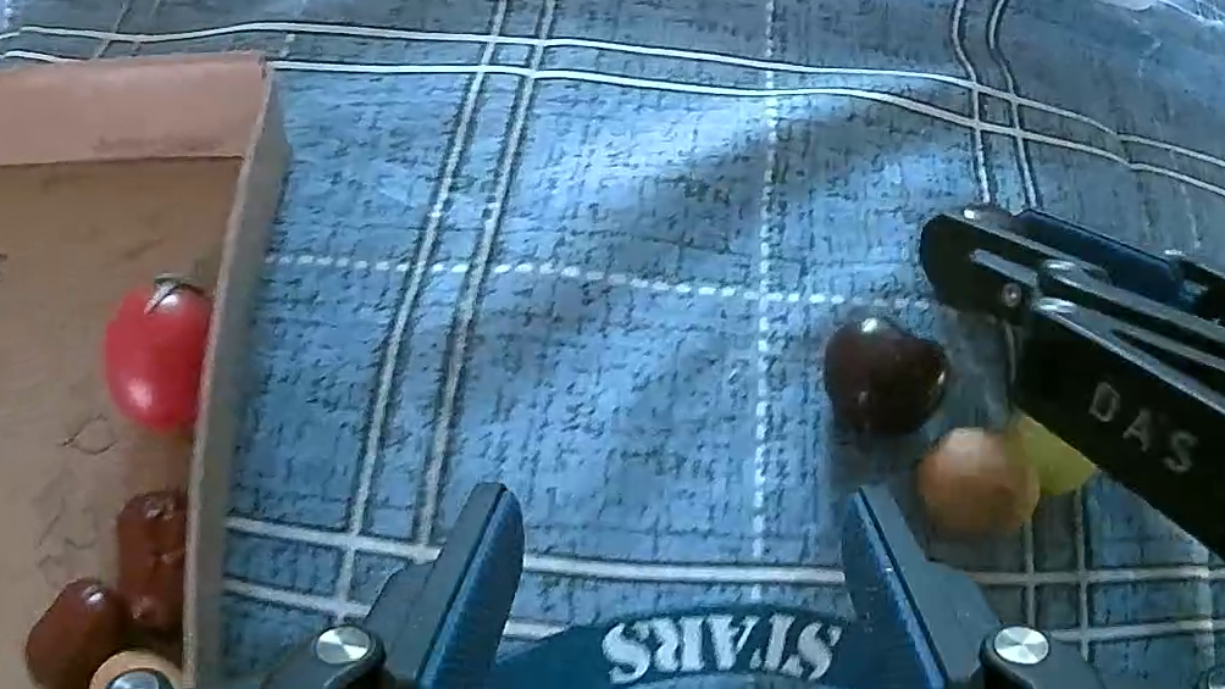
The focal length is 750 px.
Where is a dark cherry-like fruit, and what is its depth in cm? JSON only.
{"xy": [883, 374], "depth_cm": 16.0}
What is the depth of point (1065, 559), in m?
0.163
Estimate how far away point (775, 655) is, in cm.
14.6
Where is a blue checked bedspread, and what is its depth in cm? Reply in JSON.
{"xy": [632, 39], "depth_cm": 22.8}
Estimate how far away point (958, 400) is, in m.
0.180
